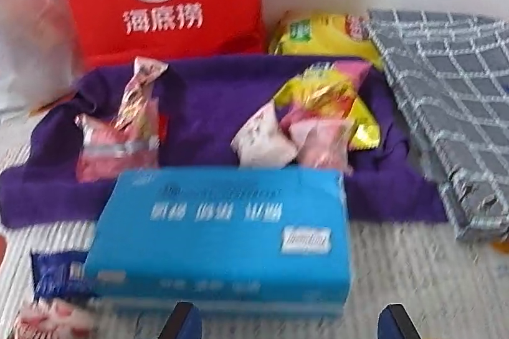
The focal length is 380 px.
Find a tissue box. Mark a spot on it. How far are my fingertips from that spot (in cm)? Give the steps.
Where the fingertips would meet: pixel (293, 320), depth: about 12.9 cm
Tissue box: pixel (219, 237), depth: about 20.9 cm
Forward = object depth - fingertip depth = 20.9 - 12.9 = 8.0 cm
Right of the fingertips: about -4.0 cm
Down from the fingertips: about -2.4 cm
Distance = sqrt(forward^2 + right^2 + down^2) = sqrt(8.0^2 + (-4.0)^2 + (-2.4)^2) = 9.3 cm
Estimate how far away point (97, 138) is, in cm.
27.8
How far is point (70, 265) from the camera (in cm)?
24.0
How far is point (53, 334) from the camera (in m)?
0.205
